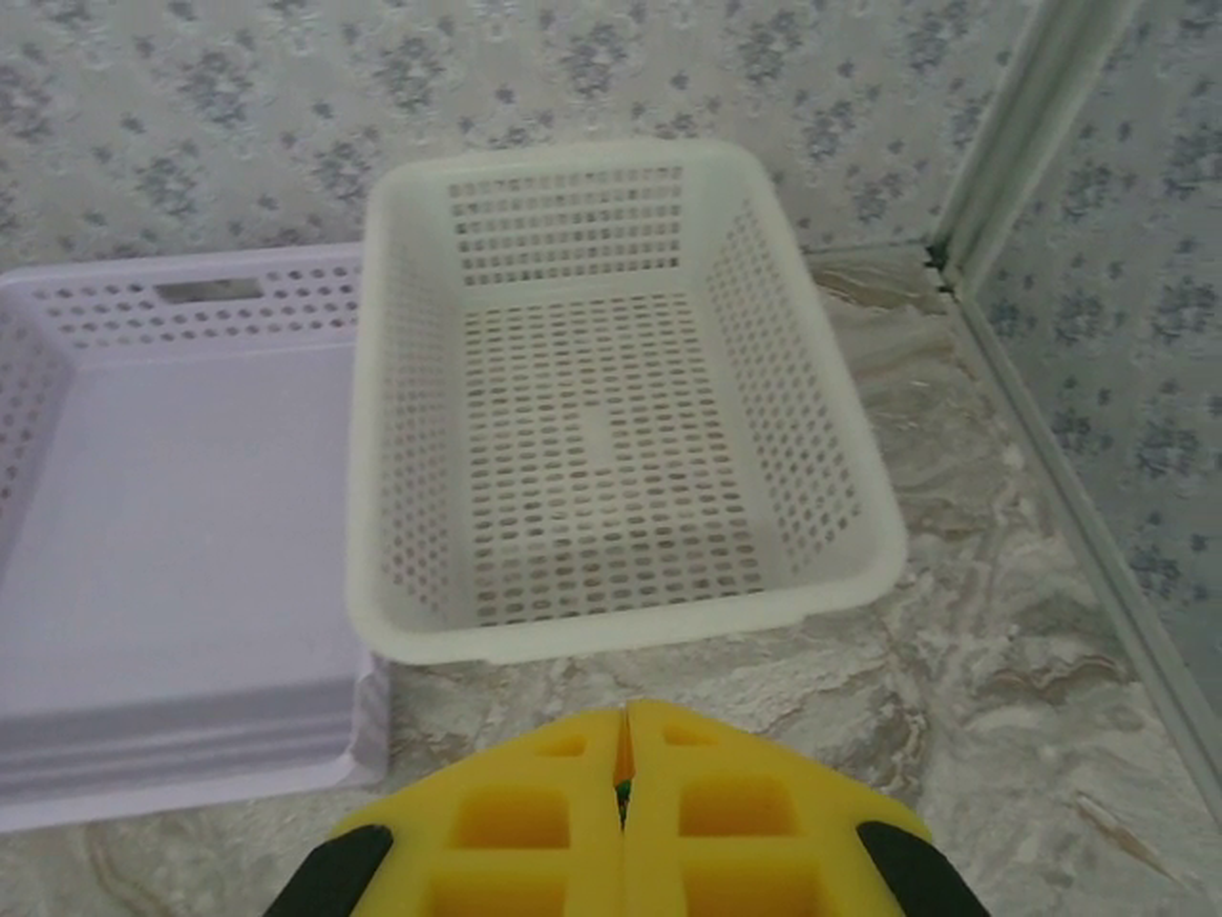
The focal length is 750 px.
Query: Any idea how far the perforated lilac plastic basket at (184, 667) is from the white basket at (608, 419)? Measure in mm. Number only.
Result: 295
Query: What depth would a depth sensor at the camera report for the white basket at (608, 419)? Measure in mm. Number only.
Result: 512
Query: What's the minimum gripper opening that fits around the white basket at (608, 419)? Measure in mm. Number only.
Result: 264
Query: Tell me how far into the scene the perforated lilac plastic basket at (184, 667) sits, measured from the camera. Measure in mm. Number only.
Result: 419
